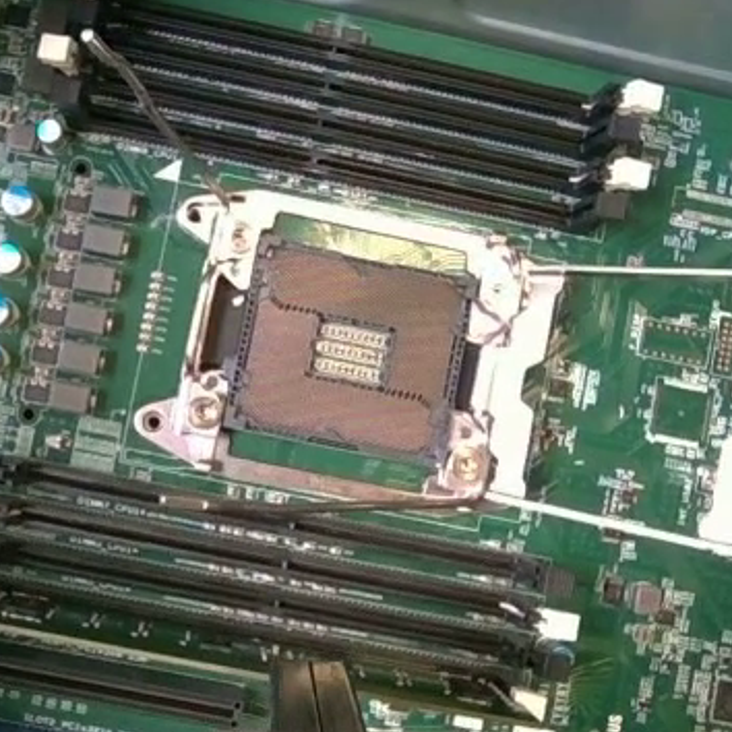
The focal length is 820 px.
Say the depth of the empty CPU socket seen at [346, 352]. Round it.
It's 22 cm away.
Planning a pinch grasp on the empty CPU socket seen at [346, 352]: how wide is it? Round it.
Approximately 6 cm.
